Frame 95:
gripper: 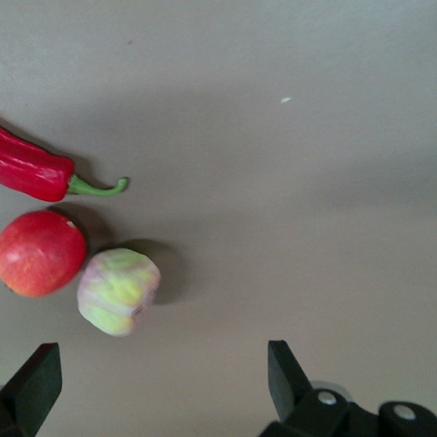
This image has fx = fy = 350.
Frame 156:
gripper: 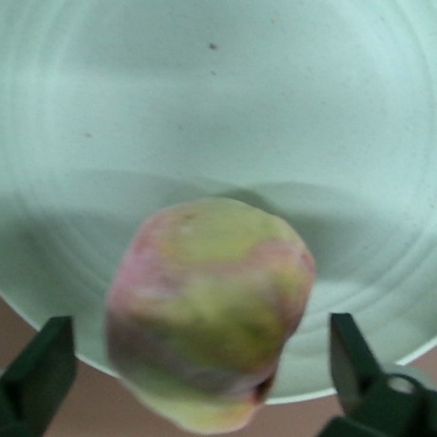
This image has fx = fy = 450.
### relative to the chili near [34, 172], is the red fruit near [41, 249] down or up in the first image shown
Down.

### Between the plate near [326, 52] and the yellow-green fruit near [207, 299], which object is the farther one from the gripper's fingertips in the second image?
The plate.

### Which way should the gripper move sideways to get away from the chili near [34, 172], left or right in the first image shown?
Right.

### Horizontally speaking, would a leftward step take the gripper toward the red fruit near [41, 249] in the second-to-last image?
Yes.

